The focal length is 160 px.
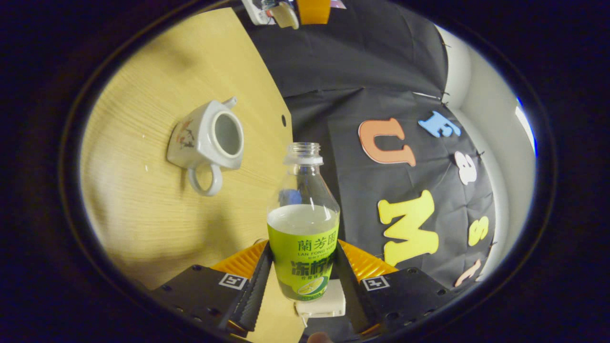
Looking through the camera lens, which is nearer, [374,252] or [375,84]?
[374,252]

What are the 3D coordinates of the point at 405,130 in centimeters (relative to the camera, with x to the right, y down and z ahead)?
(59.1, -30.1, 73.2)

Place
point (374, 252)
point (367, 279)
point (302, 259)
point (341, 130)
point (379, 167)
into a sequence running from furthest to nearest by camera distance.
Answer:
point (341, 130), point (379, 167), point (374, 252), point (302, 259), point (367, 279)

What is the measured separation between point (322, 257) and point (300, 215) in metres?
0.04

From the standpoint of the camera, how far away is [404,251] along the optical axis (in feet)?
1.56

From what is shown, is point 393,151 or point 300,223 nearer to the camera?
point 300,223

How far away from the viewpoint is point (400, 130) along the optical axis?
28.87 inches

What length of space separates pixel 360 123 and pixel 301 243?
32.70 inches

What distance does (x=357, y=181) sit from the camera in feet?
2.09

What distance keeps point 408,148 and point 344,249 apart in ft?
2.66

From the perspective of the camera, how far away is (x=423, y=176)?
61.2cm

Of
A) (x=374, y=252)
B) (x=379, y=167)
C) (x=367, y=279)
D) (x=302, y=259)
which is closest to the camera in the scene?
(x=367, y=279)

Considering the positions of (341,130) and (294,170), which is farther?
(341,130)

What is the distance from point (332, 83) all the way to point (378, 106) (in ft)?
1.14

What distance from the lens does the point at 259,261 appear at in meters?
0.09

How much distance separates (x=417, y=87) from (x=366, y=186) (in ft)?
3.73

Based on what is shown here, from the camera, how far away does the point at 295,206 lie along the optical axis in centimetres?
10.6

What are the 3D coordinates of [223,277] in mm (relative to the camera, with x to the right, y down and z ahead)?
(-48, 68, 59)

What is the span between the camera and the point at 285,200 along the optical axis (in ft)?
0.36

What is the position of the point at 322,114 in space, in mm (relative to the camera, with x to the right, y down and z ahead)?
(96, -407, 824)

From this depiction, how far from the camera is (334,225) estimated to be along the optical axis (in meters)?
0.11

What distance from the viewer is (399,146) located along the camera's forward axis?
2.275 ft

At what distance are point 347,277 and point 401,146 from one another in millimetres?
819
